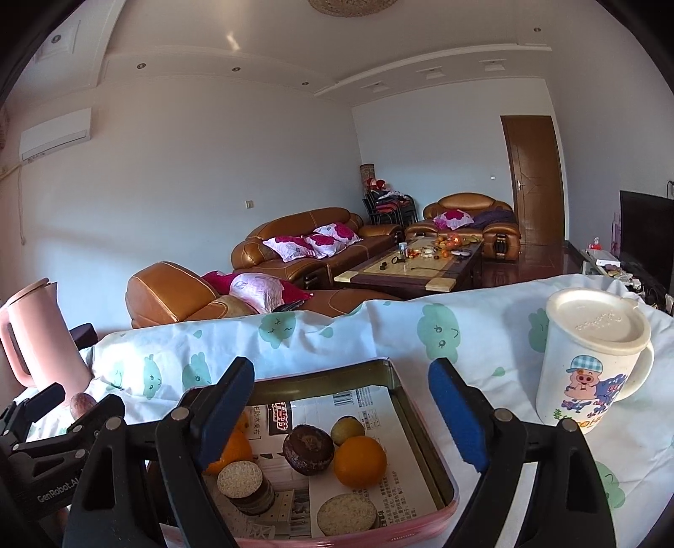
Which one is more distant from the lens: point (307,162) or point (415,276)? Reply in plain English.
Checking point (307,162) against point (415,276), the farther from the camera turns out to be point (307,162).

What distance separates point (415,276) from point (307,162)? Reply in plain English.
Point (307,162) lies at a distance from point (415,276) of about 8.9 feet.

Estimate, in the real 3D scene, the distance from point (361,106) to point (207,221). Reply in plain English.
The Euclidean distance from point (361,106) to point (207,221) measures 11.8 feet.

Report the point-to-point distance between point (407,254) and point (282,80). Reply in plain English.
The distance from point (407,254) to point (282,80) is 9.9 feet.

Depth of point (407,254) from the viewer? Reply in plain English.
The camera depth at point (407,254) is 6.1 feet.

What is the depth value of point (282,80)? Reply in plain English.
Point (282,80) sits 8.6 feet from the camera.

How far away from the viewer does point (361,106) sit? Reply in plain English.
From where the picture was taken, point (361,106) is about 12.9 feet away.

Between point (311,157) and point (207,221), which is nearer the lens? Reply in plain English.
Between point (311,157) and point (207,221), the nearer to the camera turns out to be point (207,221).

